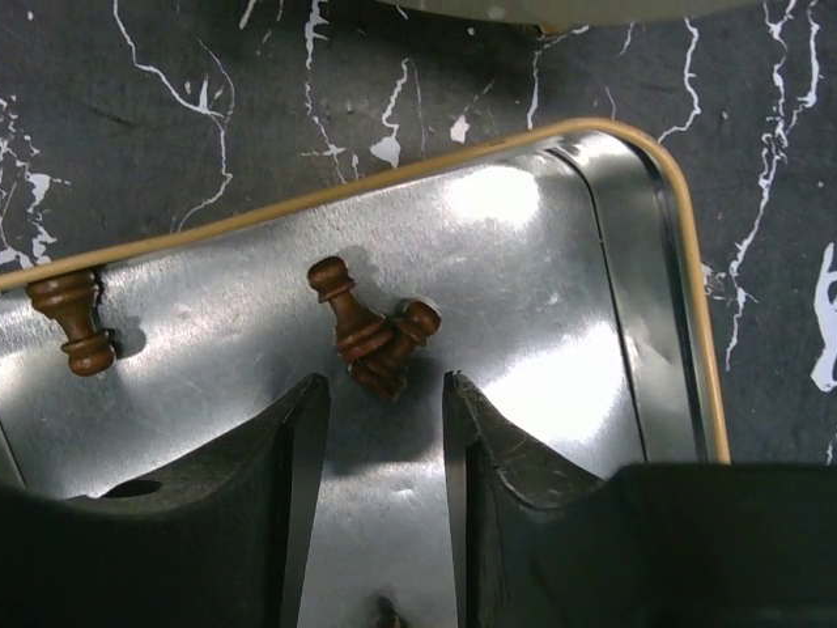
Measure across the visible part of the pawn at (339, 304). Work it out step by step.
Physical span ≈ 2.7 cm
Edge pixels: (313, 265), (371, 351)
Apparent span = √((371 - 313)² + (351 - 265)²) = 104 px
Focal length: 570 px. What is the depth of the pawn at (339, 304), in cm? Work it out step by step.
Depth = focal length × physical span / apparent span = 570 × 2.7 / 104 = 14.8 cm
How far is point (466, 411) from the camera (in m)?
0.111
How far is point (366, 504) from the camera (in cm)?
17.3
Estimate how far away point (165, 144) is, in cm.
15.6
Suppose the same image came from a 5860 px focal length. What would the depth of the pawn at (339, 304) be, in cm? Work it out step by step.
Depth = focal length × physical span / apparent span = 5860 × 2.7 / 104 = 152.1 cm
